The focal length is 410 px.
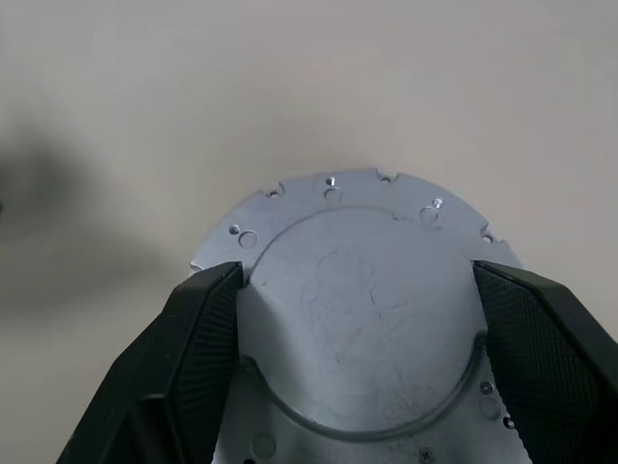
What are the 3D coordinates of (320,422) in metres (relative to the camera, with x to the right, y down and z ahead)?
(0.002, 0.038, 0.080)

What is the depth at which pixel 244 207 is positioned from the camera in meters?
0.105

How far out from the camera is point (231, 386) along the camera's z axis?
0.085m

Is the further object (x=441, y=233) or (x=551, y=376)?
(x=441, y=233)

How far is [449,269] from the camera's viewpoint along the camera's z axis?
94 mm

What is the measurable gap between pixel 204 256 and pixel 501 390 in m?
0.072

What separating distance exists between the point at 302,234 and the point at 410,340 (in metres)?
0.034

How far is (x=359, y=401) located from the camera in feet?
0.264

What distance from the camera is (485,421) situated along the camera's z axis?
0.082 m

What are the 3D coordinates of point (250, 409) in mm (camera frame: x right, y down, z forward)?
(-12, 37, 83)

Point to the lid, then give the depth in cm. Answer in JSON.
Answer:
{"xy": [361, 323], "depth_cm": 8.8}

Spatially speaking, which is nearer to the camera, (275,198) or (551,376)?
(551,376)

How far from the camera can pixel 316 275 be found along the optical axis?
0.093m

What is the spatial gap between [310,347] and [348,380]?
0.010 meters

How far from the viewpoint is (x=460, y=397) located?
0.271 feet

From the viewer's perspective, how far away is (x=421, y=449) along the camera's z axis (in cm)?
7.9
